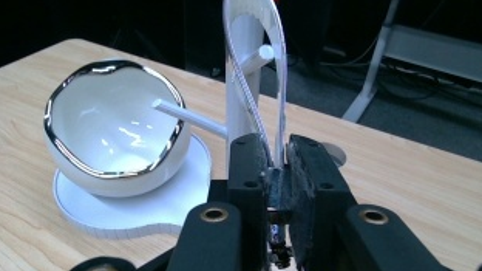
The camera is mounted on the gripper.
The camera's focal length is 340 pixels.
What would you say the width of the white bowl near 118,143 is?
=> 5 inches.
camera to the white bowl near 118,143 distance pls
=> 14 inches.
